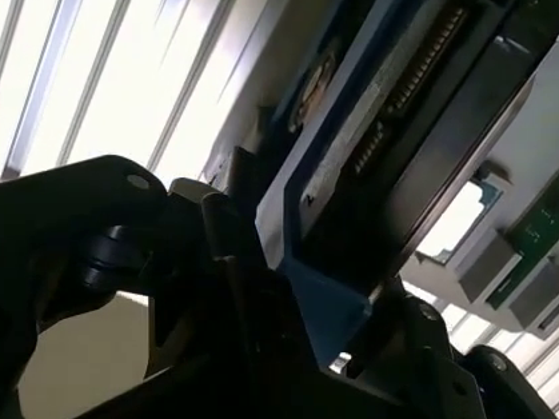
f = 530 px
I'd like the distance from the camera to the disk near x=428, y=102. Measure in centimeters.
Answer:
It's 10 centimeters away.
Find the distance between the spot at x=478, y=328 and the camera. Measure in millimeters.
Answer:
The spot at x=478, y=328 sits about 307 millimeters away.
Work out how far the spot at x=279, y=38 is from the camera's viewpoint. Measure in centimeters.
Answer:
The camera is 23 centimeters from the spot at x=279, y=38.
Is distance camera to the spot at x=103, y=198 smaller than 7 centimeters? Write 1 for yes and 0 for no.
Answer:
0
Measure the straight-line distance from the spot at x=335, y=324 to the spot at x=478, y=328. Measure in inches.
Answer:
Looks like 9 inches.
